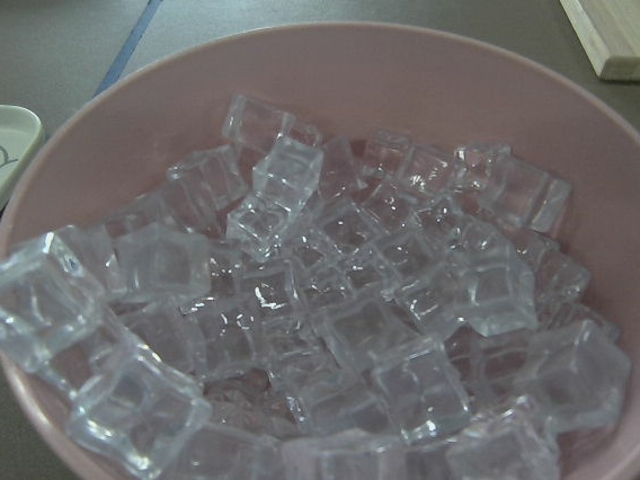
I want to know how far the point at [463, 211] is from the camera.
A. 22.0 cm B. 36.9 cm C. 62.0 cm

A. 22.0 cm

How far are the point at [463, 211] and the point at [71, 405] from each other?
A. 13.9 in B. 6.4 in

B. 6.4 in

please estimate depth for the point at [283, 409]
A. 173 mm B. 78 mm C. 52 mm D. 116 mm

A. 173 mm

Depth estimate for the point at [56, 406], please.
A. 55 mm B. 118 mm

B. 118 mm

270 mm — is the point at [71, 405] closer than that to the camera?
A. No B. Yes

B. Yes

